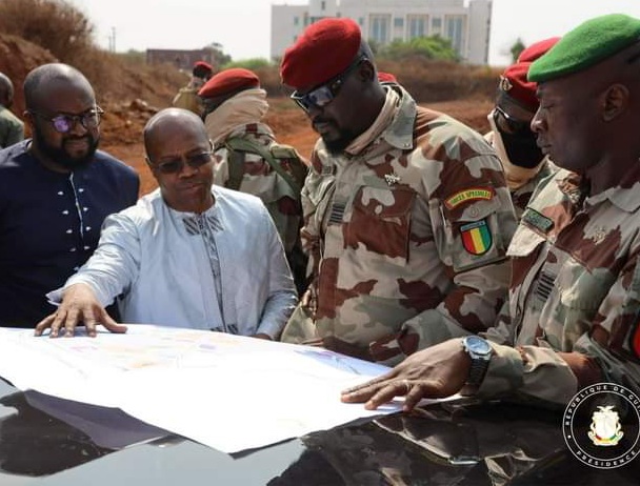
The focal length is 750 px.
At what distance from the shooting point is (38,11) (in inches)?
860

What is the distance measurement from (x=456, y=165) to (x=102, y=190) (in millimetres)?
1650

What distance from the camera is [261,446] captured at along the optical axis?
1297 millimetres

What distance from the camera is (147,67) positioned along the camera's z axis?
3073 cm

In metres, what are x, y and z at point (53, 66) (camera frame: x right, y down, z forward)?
(-1.09, -0.72, 3.06)

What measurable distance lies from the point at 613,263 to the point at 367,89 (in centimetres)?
113

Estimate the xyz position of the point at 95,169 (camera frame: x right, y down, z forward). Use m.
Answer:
(-0.97, -0.32, 3.24)

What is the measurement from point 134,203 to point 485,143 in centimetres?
165

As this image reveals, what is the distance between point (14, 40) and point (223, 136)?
17.0 meters

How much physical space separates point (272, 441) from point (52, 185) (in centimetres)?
209

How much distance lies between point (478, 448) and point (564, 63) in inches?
34.9

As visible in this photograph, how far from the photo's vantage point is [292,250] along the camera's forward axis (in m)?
3.93

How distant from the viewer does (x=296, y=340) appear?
2.61 metres

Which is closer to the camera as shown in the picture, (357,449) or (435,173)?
(357,449)

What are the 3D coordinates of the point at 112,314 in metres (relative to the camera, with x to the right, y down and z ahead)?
(-0.71, 0.24, 2.55)

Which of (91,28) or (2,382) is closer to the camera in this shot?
(2,382)

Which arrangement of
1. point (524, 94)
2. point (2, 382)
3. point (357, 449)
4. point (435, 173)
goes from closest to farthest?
point (357, 449) < point (2, 382) < point (435, 173) < point (524, 94)

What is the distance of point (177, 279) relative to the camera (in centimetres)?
247

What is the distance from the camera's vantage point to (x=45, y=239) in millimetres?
2945

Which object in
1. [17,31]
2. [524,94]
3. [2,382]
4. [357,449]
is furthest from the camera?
[17,31]

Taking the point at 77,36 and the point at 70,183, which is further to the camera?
the point at 77,36

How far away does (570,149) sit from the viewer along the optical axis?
173 centimetres

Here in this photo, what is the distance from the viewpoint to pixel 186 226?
257 cm
